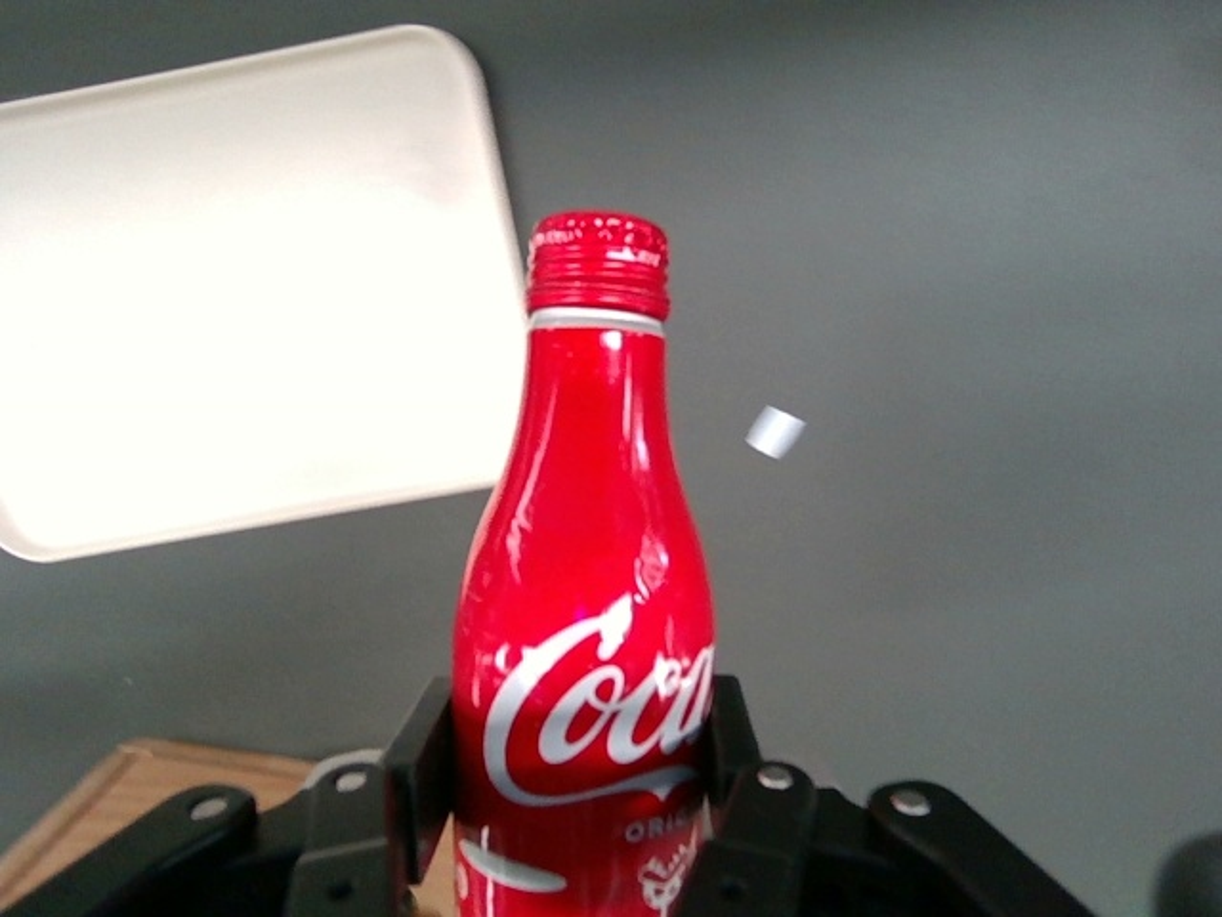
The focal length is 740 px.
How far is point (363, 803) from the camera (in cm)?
10.2
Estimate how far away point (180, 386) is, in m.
0.461
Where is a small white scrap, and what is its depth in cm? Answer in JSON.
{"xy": [774, 430], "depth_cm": 47.7}
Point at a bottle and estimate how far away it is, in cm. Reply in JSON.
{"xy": [583, 629], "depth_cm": 11.6}
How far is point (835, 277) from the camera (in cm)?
45.1
